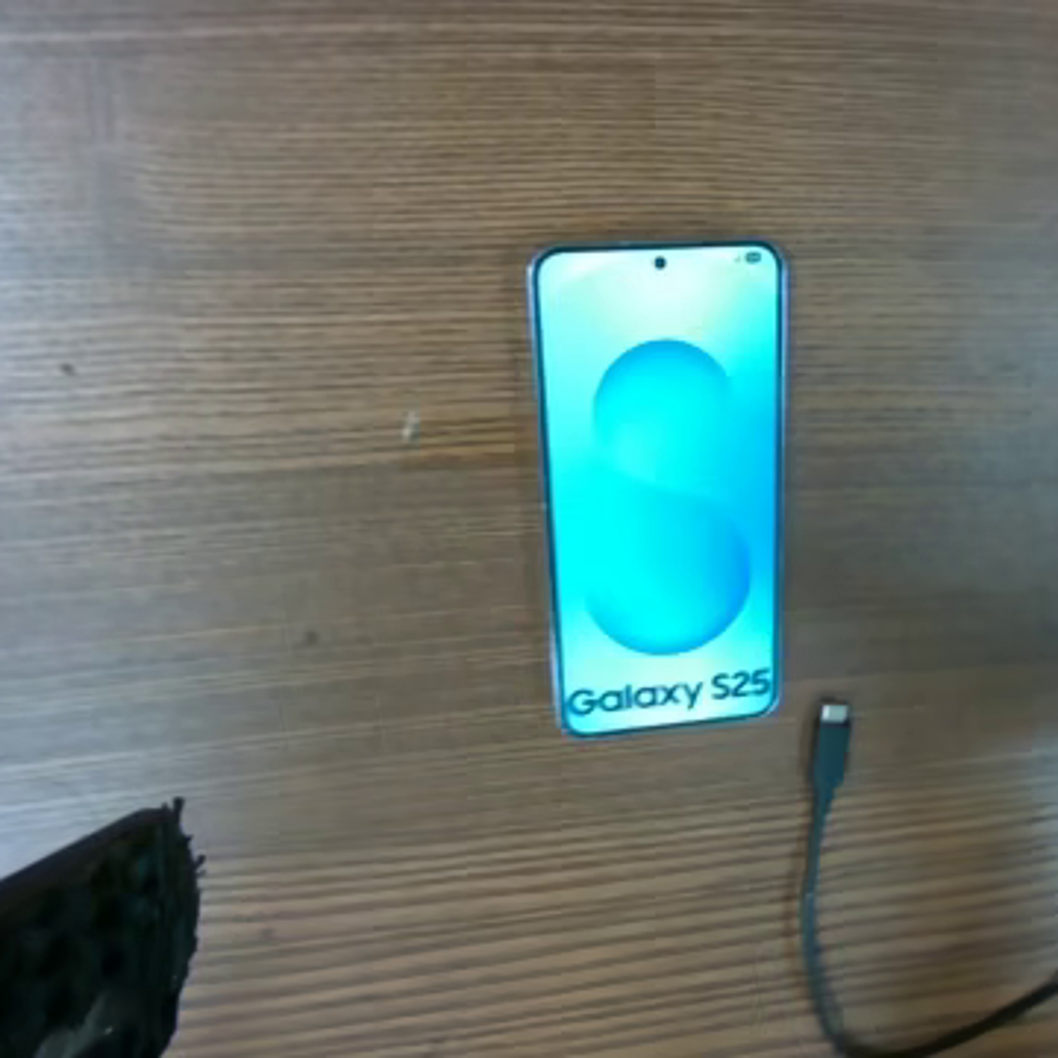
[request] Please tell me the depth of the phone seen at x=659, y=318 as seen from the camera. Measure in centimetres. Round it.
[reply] 26 cm
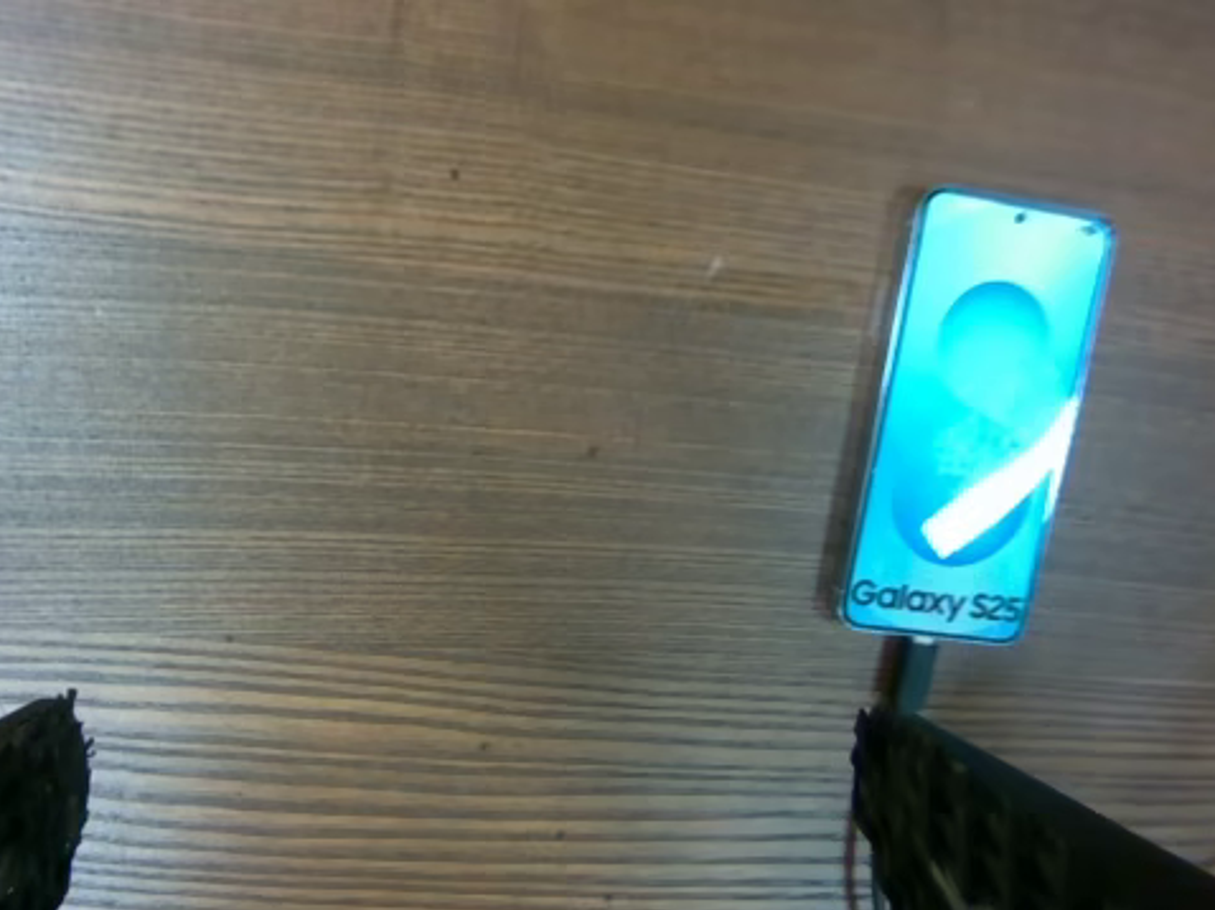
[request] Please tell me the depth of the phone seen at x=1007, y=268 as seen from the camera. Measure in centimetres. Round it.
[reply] 26 cm
